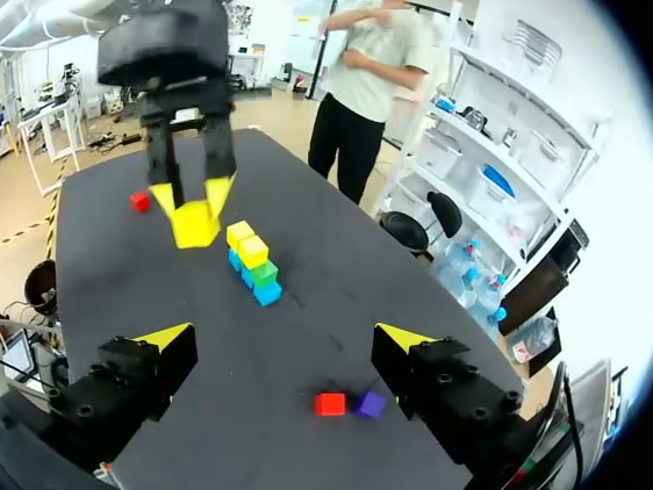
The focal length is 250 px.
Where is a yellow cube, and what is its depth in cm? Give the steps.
Location: (253, 250)
Endpoints: (246, 238), (260, 265)
Apparent span = √((260 − 246)² + (265 − 238)²) = 30 px
Real span ≈ 4.2 cm
Distance = focal length × real span ÷ apparent span = 250 × 4.2 ÷ 30 = 35.0 cm
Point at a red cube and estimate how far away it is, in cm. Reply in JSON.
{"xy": [328, 403], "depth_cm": 25.5}
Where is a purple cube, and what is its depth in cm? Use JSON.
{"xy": [372, 403], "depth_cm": 26.1}
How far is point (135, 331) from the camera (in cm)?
28.7
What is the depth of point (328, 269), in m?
0.444
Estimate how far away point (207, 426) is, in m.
0.228
